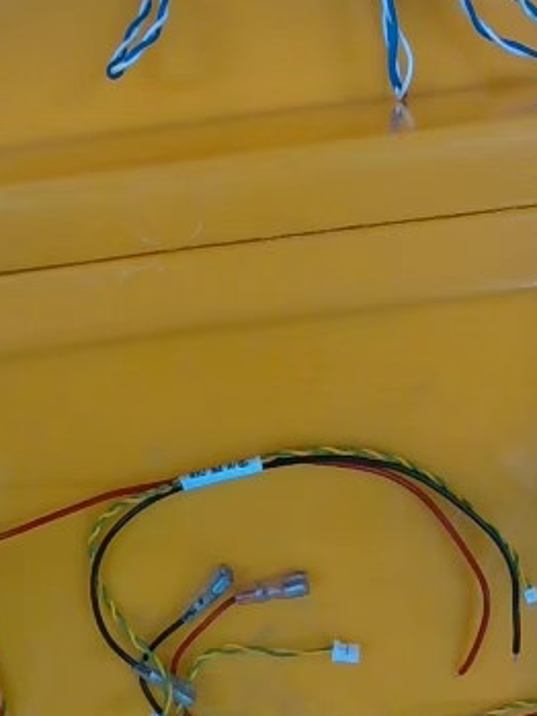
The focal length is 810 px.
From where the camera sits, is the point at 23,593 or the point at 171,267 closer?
the point at 171,267

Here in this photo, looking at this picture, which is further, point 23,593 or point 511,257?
point 23,593

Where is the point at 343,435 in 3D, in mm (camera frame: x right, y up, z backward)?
(21, -22, -228)

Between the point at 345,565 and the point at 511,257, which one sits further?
the point at 345,565

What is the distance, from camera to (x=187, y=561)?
9.31 inches

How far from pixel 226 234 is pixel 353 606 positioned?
143 mm

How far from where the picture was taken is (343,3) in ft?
0.646

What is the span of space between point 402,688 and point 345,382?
107mm

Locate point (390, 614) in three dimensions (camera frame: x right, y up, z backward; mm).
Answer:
(38, -80, -247)

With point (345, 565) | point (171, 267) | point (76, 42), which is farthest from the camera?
point (345, 565)

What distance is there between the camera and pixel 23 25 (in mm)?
193

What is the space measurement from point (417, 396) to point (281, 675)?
10.1cm

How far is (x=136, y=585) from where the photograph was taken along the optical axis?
23.8 cm

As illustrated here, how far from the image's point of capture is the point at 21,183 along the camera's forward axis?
14.2 centimetres

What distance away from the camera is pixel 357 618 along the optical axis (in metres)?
0.246

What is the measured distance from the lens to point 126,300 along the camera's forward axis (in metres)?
0.148

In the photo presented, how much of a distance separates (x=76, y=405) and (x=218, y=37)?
99 millimetres

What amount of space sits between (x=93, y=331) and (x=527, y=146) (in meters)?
0.083

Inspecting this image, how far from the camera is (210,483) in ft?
0.749

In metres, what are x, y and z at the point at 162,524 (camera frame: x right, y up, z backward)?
(-0.031, -0.049, -0.232)

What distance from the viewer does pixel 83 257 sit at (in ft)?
0.478

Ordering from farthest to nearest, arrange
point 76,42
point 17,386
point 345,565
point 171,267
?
point 345,565 → point 17,386 → point 76,42 → point 171,267

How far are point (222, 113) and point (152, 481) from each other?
0.328 feet
